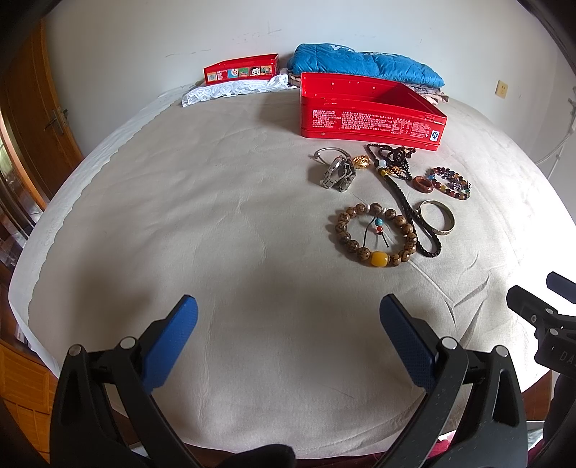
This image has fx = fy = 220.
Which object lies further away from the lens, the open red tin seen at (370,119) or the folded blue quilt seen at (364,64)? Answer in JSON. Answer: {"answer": "folded blue quilt"}
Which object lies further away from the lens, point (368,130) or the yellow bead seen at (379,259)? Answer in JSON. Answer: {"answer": "point (368,130)"}
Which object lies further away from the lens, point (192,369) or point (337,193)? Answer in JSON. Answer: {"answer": "point (337,193)"}
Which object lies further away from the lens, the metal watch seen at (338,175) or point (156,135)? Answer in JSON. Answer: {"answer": "point (156,135)"}
